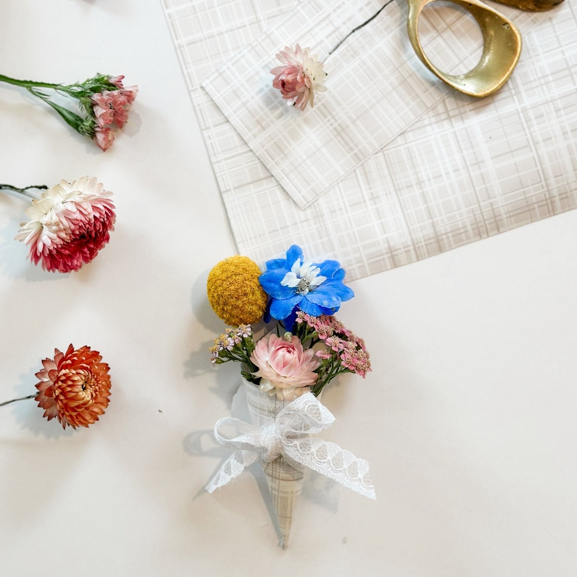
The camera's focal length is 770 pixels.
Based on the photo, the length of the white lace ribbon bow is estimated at 68 mm.
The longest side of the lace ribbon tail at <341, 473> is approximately 43 mm.
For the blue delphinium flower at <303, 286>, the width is 39 mm.
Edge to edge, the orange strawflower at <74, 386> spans 36 mm.
